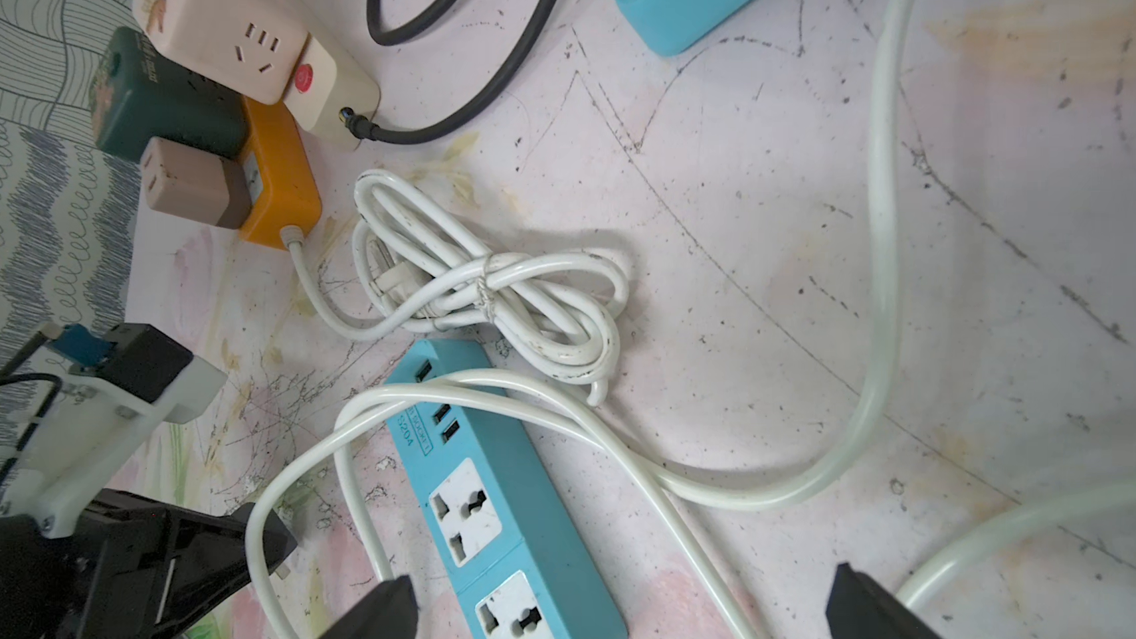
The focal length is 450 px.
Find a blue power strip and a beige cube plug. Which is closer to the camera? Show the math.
Blue power strip: at (545, 622), depth ~ 17.3 cm
Beige cube plug: at (191, 182), depth ~ 27.4 cm
Comparison: 17.3 < 27.4
Answer: blue power strip
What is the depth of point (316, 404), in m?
0.306
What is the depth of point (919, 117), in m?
0.153
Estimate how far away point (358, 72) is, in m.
0.282
